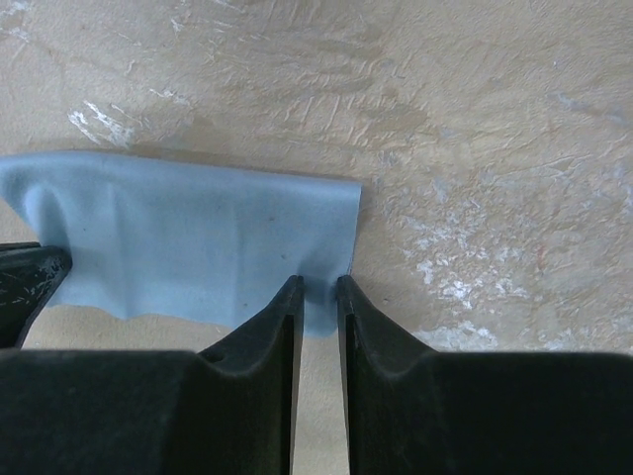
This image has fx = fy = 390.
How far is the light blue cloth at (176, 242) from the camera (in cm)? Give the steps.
True span ≈ 12.7 cm
Edges: (30, 226), (350, 263)
Span in pixels = sqrt((350 - 30)^2 + (263 - 226)^2) = 322 px
Distance from the camera = focal length * true span / span in pixels = 390 * 12.7 / 322 = 15.4 cm
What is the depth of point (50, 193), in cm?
14.6
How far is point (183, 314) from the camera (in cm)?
16.2
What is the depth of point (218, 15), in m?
0.127
